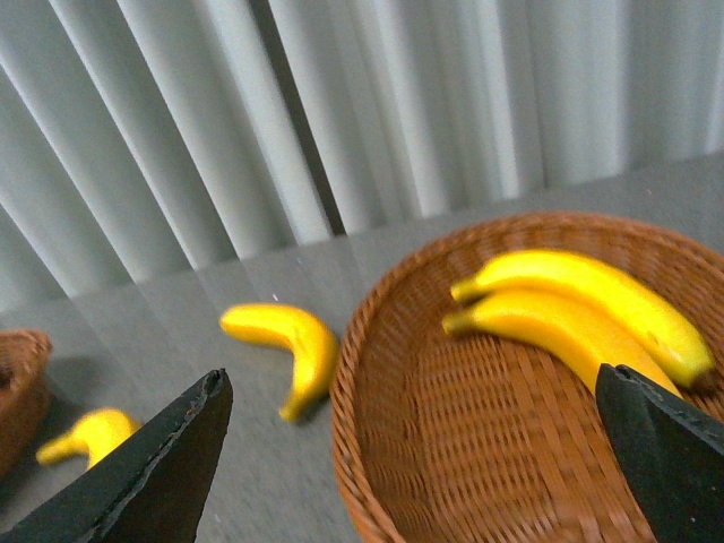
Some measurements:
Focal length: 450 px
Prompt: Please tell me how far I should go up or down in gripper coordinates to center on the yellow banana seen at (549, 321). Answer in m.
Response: Move 0.109 meters down.

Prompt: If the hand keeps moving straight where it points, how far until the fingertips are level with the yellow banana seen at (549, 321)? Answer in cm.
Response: About 17.3 centimeters along the axis.

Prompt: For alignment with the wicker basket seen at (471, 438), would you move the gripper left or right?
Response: The answer is right.

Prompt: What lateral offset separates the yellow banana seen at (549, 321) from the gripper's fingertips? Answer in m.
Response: Roughly 0.118 meters to the right.

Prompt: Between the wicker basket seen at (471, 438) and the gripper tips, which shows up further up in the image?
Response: In the image, the gripper tips appear further up.

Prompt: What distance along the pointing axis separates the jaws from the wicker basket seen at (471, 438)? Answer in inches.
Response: Estimated 4.7 inches.

